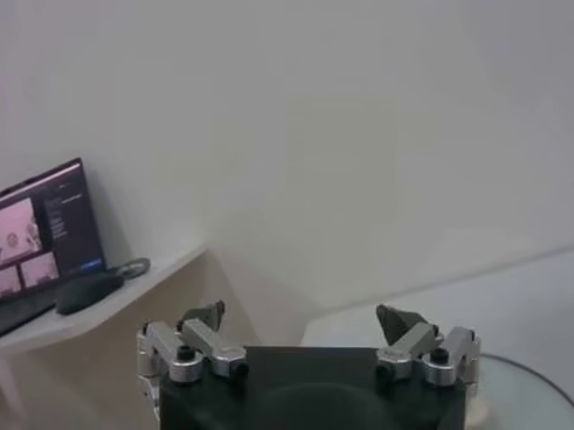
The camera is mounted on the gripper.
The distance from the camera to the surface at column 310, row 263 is 0.756m.
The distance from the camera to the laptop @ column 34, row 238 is 0.854m.
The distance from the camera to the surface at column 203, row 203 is 0.788m.
